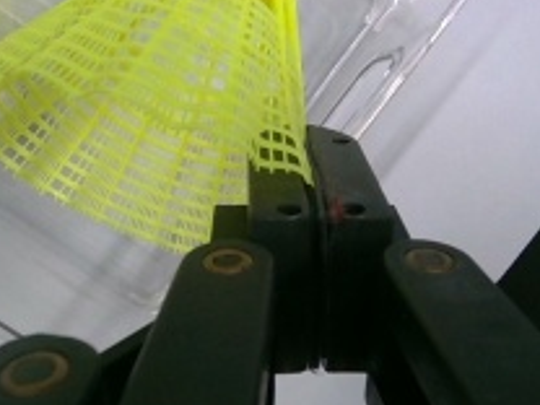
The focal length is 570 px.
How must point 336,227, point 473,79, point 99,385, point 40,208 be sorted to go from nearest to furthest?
1. point 99,385
2. point 336,227
3. point 40,208
4. point 473,79

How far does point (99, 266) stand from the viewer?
21.2 centimetres

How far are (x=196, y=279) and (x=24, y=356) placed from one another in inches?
0.91

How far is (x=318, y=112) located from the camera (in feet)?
0.713

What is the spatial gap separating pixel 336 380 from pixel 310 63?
0.427ft

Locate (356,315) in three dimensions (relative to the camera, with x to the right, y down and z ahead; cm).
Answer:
(1.4, 1.8, 8.8)

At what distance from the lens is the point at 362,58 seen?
217mm

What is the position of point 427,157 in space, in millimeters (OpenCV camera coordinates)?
(63, -18, 228)

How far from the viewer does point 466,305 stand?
0.070m

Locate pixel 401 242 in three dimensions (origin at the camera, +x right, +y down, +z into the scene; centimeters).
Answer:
(2.0, 0.6, 8.4)

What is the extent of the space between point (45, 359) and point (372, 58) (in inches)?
7.24

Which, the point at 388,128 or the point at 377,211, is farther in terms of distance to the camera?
the point at 388,128

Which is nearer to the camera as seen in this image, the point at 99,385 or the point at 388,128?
the point at 99,385

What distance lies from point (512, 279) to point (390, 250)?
9.41 inches

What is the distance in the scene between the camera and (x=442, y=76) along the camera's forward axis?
0.224m

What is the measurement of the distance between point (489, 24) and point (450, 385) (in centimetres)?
19.9

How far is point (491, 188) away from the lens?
0.769ft

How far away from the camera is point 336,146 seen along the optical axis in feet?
0.370

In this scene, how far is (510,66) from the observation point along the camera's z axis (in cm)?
22.8

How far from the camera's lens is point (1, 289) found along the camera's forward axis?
208 millimetres

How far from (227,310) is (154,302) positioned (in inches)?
6.15

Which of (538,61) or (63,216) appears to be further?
(538,61)

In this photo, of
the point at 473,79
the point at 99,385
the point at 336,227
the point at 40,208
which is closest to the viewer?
the point at 99,385
